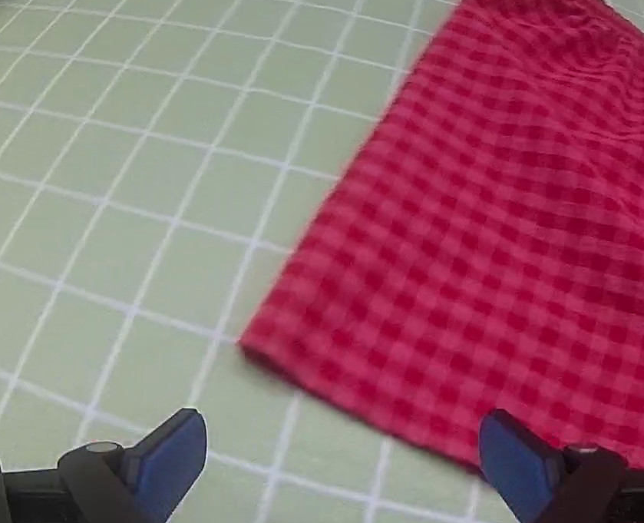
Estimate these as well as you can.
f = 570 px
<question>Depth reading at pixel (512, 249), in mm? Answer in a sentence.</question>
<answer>Pixel (512, 249) lies at roughly 294 mm from the camera.</answer>
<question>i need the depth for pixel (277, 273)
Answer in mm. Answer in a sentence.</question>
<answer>Relative to the camera, pixel (277, 273) sits at a depth of 275 mm.</answer>
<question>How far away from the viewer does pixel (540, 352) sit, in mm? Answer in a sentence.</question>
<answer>The distance from the camera to pixel (540, 352) is 264 mm.</answer>
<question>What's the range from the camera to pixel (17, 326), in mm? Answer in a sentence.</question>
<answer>Judging by eye, pixel (17, 326) is 244 mm from the camera.</answer>
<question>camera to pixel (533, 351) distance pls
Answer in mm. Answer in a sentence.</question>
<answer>Looking through the camera, pixel (533, 351) is about 264 mm away.</answer>
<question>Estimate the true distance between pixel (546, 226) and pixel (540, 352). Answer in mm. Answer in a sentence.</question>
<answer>Taking depth into account, pixel (546, 226) and pixel (540, 352) are 76 mm apart.</answer>
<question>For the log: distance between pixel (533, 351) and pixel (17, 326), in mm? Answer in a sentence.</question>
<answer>Measured in 3D, the distance from pixel (533, 351) to pixel (17, 326) is 251 mm.</answer>
